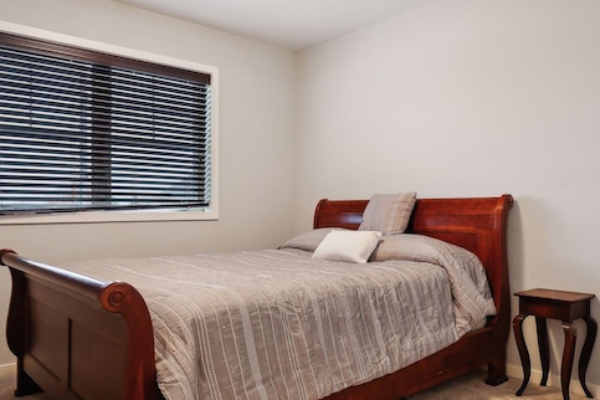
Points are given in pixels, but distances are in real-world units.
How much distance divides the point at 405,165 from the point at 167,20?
2.07 m

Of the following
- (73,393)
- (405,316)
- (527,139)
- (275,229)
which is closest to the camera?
(73,393)

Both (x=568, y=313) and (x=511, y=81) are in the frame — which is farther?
(x=511, y=81)

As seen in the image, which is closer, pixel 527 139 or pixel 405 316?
pixel 405 316

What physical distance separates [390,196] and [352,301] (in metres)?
1.40

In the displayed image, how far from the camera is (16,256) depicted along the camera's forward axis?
2.50 meters

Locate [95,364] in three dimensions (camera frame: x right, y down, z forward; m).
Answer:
(-0.74, 0.60, 1.79)

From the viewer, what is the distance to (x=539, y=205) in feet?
9.35

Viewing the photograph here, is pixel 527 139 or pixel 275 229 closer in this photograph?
pixel 527 139

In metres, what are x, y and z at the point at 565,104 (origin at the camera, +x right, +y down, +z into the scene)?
(1.49, -0.53, 2.76)

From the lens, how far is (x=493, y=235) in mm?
2884

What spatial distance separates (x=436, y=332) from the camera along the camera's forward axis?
8.12 ft

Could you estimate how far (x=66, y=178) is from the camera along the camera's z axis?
10.8 ft

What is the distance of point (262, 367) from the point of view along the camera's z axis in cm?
176

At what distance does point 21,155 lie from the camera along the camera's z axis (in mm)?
3103

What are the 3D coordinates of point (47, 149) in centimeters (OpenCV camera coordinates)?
(-162, -32, 321)

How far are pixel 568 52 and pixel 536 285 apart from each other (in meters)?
1.33

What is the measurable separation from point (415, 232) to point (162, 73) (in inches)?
85.9

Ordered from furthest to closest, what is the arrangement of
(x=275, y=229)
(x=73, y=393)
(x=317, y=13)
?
(x=275, y=229), (x=317, y=13), (x=73, y=393)

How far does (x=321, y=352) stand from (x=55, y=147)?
2.31 metres

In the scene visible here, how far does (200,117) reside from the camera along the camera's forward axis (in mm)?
3988

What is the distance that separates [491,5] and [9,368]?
147 inches

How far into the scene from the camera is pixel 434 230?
322cm
